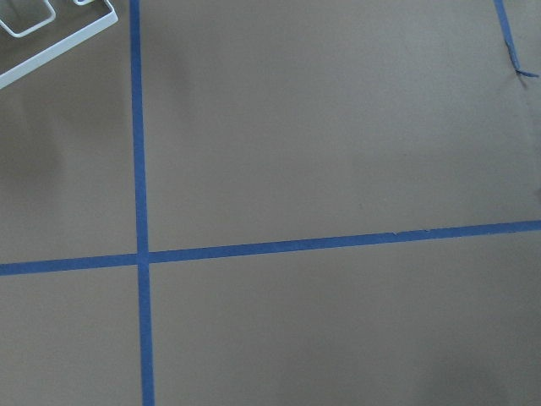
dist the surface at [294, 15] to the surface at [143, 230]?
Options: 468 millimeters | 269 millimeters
269 millimeters
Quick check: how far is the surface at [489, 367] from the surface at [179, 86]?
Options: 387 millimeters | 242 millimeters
387 millimeters
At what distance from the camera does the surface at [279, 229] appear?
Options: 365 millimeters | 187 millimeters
365 millimeters
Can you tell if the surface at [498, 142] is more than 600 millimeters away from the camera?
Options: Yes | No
No
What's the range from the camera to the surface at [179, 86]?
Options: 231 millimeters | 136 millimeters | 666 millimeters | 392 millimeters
392 millimeters
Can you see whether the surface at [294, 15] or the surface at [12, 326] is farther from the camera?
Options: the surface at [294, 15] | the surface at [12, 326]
the surface at [294, 15]
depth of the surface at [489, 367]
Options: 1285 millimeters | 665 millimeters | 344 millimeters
344 millimeters
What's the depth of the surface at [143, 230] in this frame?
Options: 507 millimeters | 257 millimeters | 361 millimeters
361 millimeters
